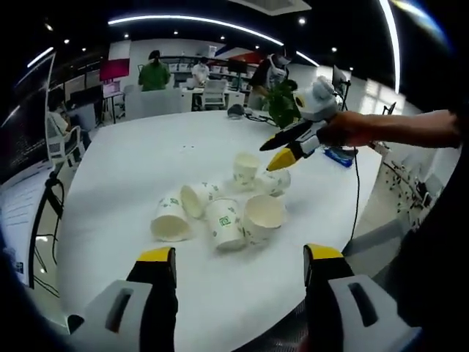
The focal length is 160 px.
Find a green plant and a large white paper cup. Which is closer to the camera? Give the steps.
Green plant: pixel (283, 111), depth: about 75.8 cm
Large white paper cup: pixel (264, 215), depth: about 25.2 cm
Compare the depths: 25.2 < 75.8
Closer: large white paper cup
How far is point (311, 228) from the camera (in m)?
0.339
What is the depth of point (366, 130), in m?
0.213
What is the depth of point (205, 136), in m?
0.699
